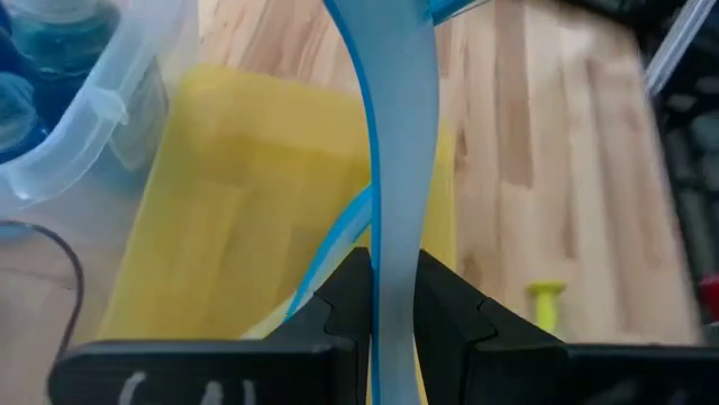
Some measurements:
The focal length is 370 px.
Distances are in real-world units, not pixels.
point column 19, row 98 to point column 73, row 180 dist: 0.133 m.
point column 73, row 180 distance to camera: 0.119 m.
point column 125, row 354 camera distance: 0.034 m.
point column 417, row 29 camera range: 0.076 m.
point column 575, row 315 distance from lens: 0.325 m.
